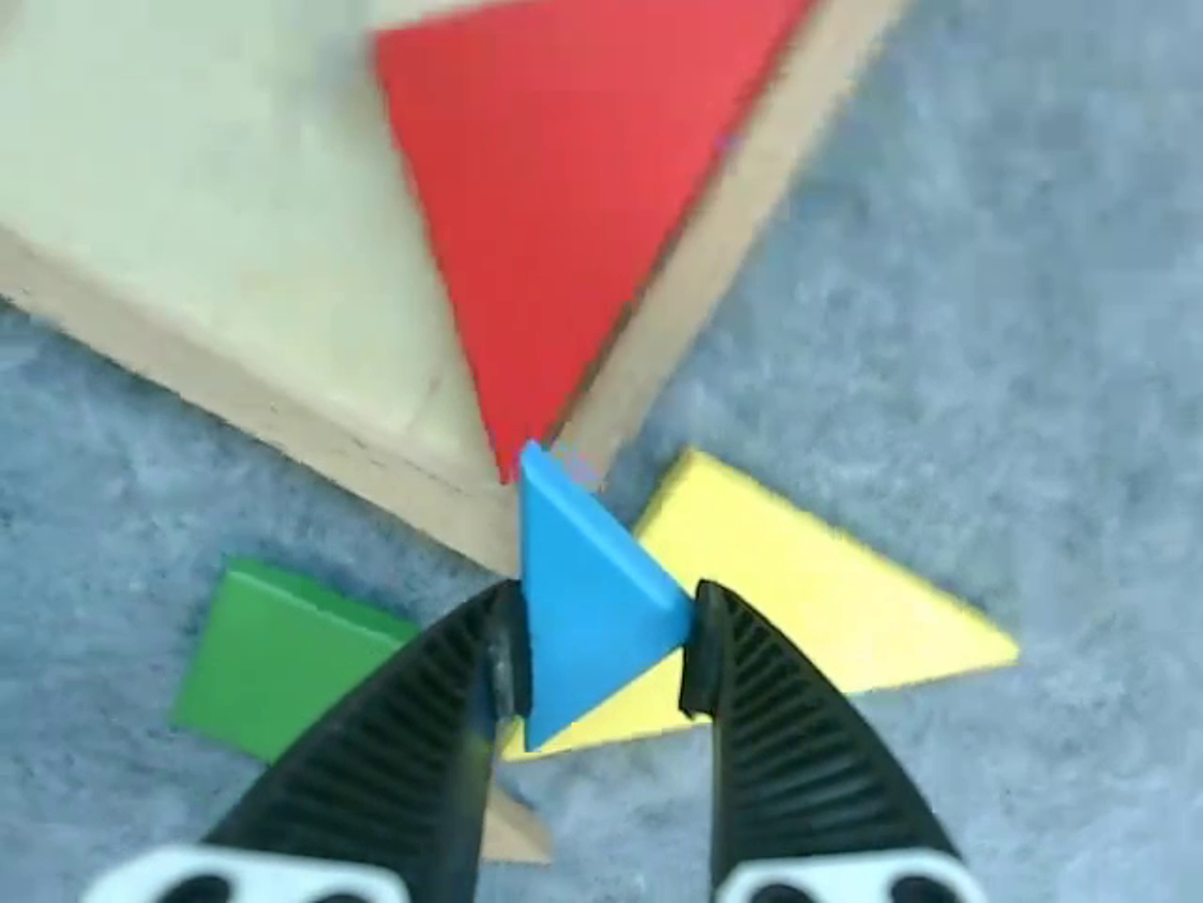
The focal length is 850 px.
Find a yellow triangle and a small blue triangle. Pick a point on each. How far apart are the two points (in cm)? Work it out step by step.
Yellow triangle: at (828, 584), depth ≈ 14.1 cm
Small blue triangle: at (576, 546), depth ≈ 11.3 cm
Difference in the image plane ≈ 4.1 cm
Depth difference = 14.1 - 11.3 = 2.8 cm
Distance = sqrt(difference in the image plane^2 + depth difference^2) = sqrt(4.1^2 + 2.8^2) = 5.0 cm
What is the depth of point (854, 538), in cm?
14.8
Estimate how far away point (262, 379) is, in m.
0.13
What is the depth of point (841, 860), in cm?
7.6
